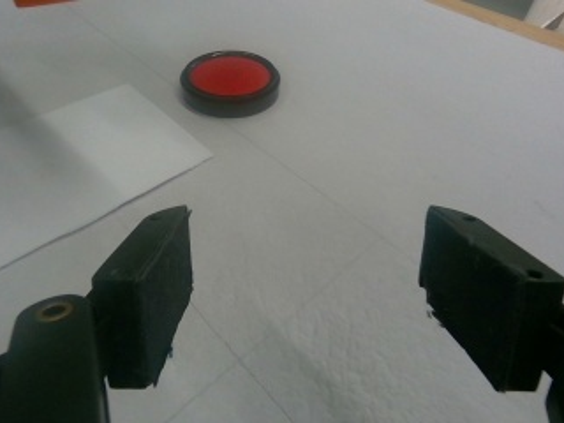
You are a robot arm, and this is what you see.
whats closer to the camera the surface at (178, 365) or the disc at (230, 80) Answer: The surface at (178, 365).
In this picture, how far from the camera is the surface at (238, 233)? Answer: About 19.0 cm.
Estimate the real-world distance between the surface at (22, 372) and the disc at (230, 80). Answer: About 23.8 cm.
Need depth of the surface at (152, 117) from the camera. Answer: About 24.8 cm.
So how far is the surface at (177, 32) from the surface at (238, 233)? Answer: About 23.0 cm.
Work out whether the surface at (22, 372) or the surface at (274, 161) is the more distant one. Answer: The surface at (274, 161).
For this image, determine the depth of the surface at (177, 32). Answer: About 33.1 cm.
